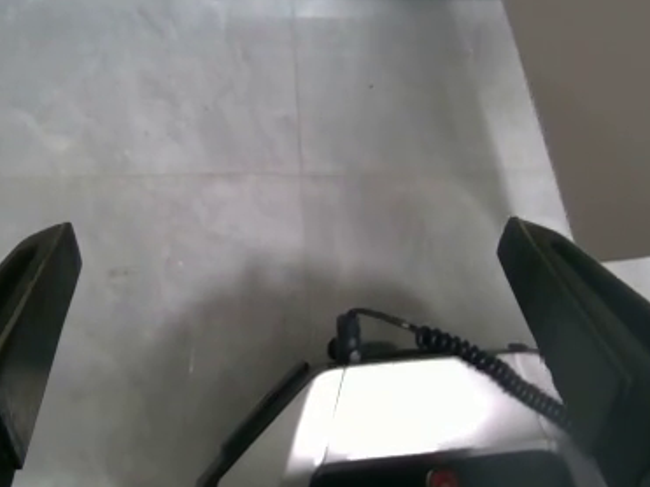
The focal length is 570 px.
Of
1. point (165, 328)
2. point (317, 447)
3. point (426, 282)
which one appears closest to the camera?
point (317, 447)

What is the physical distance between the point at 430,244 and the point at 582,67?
286 millimetres

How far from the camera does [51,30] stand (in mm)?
740

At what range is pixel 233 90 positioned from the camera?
0.80 m

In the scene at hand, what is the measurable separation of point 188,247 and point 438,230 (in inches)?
13.98

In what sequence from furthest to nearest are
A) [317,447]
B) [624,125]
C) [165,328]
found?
1. [165,328]
2. [624,125]
3. [317,447]

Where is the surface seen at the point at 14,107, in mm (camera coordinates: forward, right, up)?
(713, -410, 180)

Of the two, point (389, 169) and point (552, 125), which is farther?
point (389, 169)

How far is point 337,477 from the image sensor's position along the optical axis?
0.53 m

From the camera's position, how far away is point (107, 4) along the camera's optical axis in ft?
2.51

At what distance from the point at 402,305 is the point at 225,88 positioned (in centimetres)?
38.9

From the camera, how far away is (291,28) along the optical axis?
2.722ft

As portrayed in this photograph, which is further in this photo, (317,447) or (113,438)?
(113,438)

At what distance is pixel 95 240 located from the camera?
720mm

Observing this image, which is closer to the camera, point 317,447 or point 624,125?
point 317,447

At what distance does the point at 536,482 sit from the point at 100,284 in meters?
0.55

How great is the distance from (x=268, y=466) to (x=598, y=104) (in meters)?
0.52

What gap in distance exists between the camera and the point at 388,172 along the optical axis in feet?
2.75

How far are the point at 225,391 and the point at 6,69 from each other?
51.6 cm

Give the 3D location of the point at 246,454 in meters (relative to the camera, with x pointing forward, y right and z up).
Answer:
(0.510, -0.073, -0.192)

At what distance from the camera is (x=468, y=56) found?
893 millimetres

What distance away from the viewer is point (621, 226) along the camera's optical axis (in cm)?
66.6

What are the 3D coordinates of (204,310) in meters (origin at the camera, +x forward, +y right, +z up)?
(0.745, -0.163, -0.089)
